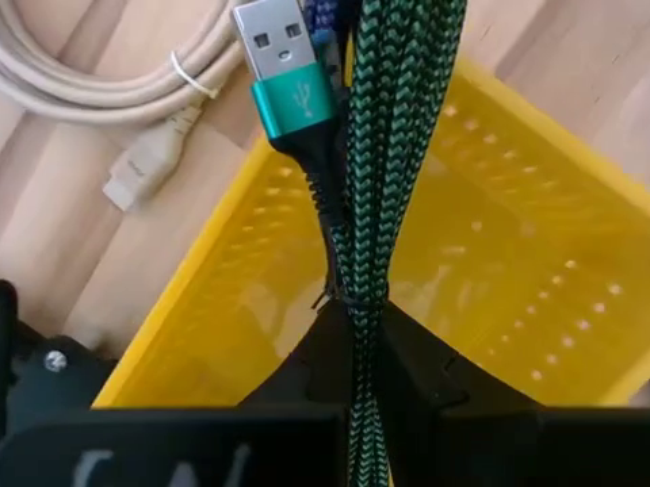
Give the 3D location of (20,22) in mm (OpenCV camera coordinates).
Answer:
(-127, -92, 181)

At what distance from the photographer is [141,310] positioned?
200mm

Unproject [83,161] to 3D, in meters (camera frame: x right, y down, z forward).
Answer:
(-0.105, -0.036, 0.190)

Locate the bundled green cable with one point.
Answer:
[360,305]

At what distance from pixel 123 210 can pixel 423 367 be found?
161 mm

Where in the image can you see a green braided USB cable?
[370,163]

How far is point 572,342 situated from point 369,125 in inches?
3.91

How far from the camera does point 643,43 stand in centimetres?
15.9

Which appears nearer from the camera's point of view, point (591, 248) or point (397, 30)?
point (397, 30)

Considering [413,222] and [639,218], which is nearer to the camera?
[639,218]

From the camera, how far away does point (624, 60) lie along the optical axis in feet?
0.526

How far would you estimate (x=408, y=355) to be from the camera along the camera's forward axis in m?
0.075

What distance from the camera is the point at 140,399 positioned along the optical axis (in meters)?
0.141

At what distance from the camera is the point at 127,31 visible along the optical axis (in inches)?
6.98

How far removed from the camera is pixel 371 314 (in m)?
0.093

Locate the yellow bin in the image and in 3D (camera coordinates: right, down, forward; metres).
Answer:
(482, 257), at (0.062, 0.006, 0.172)

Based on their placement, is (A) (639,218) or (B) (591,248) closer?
(A) (639,218)

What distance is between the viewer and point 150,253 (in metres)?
0.194

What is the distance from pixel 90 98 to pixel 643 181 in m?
0.216

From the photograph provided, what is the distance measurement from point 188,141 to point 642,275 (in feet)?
0.543
